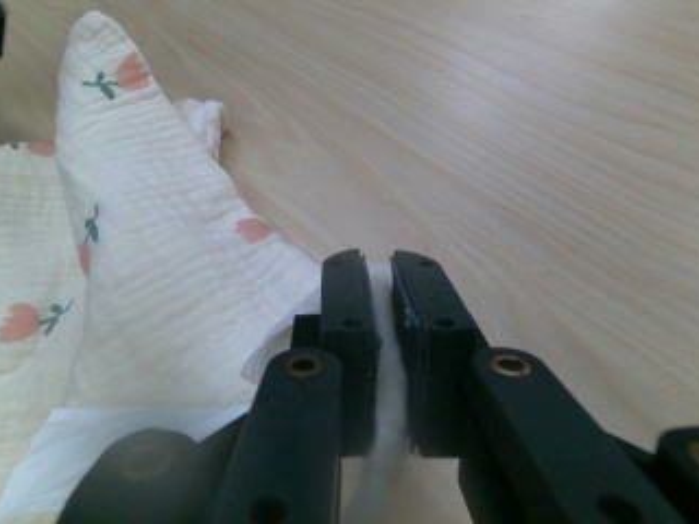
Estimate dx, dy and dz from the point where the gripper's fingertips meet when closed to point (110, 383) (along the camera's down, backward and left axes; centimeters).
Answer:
(2.7, -1.7, 7.2)

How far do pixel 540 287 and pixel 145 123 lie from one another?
6.73 inches

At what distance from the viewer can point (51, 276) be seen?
19.1cm

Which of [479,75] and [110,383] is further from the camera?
[479,75]

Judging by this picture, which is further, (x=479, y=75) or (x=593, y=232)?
(x=479, y=75)

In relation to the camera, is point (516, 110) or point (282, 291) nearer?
point (282, 291)

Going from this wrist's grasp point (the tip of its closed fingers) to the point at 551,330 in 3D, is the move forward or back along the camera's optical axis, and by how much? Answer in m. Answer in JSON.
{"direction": "forward", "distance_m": 0.050}

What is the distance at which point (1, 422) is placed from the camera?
0.508 feet

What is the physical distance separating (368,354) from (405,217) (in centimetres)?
12.8

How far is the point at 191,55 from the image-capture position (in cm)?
29.8

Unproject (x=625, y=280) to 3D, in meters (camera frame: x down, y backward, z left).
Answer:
(0.007, -0.171, -0.098)

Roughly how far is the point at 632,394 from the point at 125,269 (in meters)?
0.16

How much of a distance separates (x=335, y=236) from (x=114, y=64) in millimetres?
125

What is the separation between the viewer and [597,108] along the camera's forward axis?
0.23m

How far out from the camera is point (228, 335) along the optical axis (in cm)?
13.2

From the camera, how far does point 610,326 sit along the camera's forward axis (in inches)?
6.35

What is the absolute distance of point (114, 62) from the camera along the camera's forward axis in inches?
8.12

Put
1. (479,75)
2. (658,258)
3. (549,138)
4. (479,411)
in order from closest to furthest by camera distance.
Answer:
(479,411) < (658,258) < (549,138) < (479,75)

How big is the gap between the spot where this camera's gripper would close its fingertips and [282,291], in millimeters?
46

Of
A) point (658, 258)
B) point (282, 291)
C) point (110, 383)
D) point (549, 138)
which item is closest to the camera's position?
point (110, 383)

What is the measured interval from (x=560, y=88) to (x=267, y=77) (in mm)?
158

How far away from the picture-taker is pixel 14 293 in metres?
0.19

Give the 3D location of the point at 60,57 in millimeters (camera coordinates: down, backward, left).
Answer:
(-140, -317, 199)

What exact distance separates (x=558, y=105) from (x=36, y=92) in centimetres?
30.7

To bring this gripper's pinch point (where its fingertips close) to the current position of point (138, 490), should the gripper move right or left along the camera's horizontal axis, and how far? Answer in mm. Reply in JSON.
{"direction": "left", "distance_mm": 28}

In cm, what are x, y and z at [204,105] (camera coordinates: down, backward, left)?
(-7.5, -22.6, 7.0)

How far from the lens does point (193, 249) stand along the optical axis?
0.499ft
